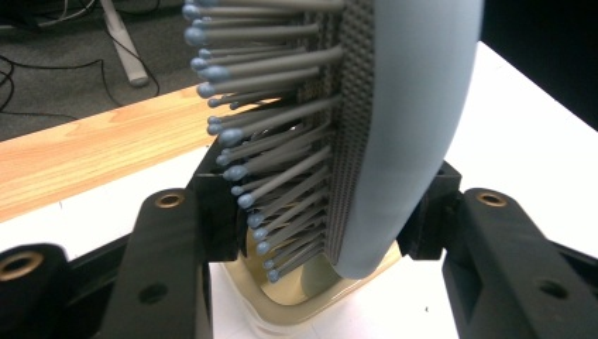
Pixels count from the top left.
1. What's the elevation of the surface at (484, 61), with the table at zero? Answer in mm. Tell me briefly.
The surface at (484, 61) is 0 millimetres above the table.
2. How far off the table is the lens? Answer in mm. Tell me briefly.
The camera is 234 millimetres above the table.
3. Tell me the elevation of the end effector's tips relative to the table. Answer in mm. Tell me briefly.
The tool tip's height over the table is 146 millimetres.
